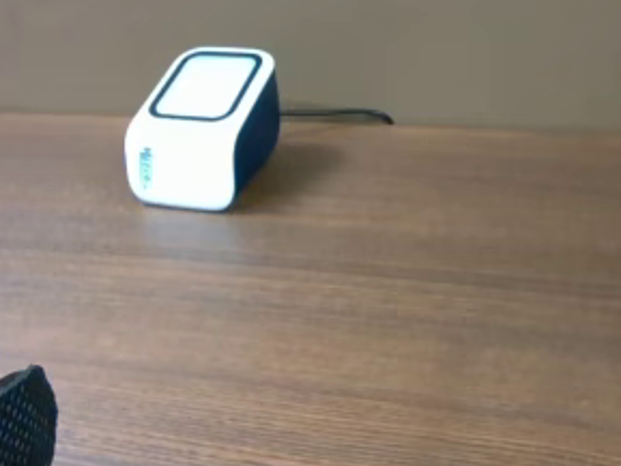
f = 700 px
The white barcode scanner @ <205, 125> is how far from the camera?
approximately 0.500 m
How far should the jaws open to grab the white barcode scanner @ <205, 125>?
approximately 0.112 m
